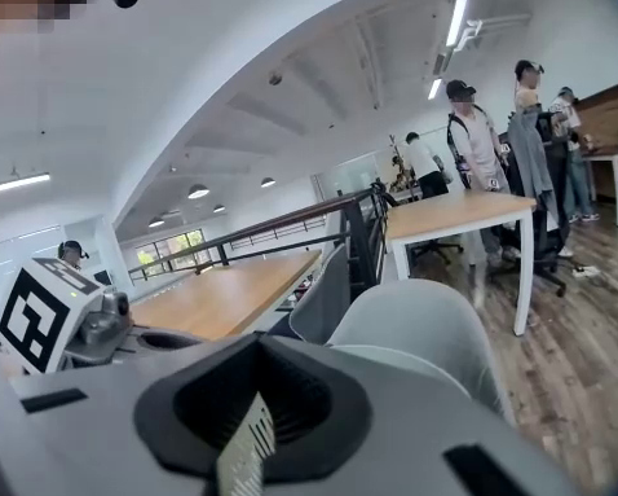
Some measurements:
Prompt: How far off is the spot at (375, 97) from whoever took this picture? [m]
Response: 4.37

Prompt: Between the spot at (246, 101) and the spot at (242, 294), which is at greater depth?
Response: spot at (246, 101)

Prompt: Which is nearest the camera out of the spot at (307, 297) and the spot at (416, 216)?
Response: spot at (307, 297)

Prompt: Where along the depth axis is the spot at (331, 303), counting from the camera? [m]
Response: 0.71

